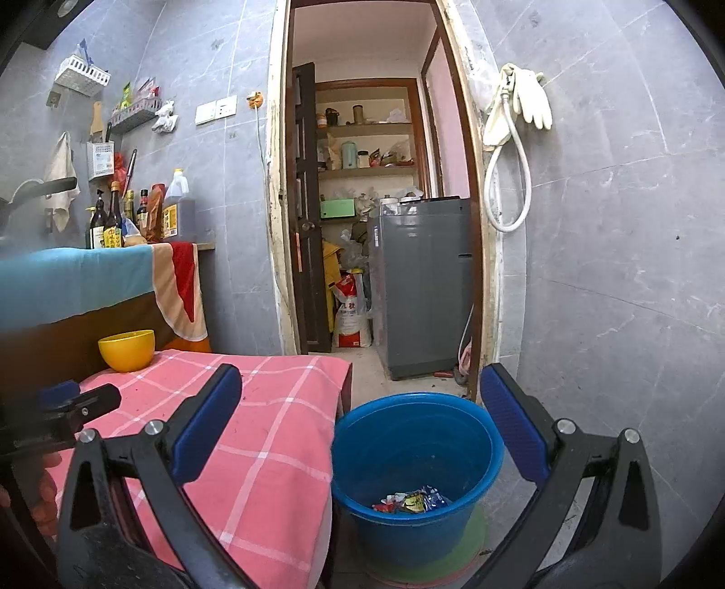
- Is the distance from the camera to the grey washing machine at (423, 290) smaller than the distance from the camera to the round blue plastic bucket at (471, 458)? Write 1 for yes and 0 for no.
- 0
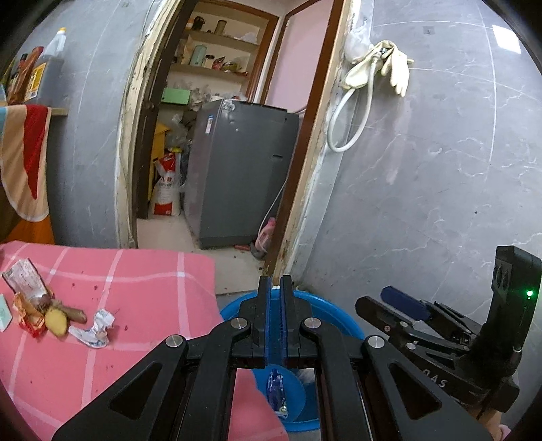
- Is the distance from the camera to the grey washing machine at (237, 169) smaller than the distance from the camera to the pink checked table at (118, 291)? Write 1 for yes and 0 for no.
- 0
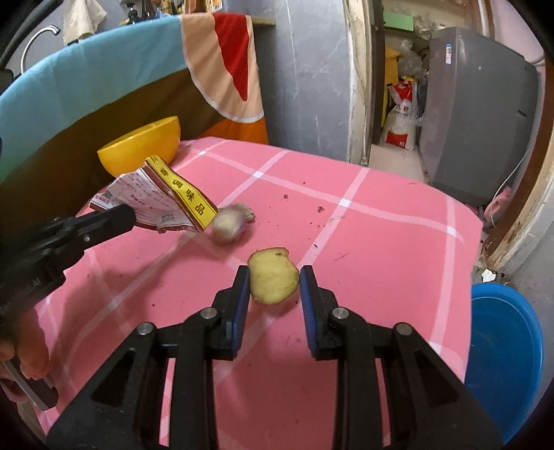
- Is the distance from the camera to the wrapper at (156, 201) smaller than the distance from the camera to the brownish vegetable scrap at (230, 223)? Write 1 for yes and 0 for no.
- 1
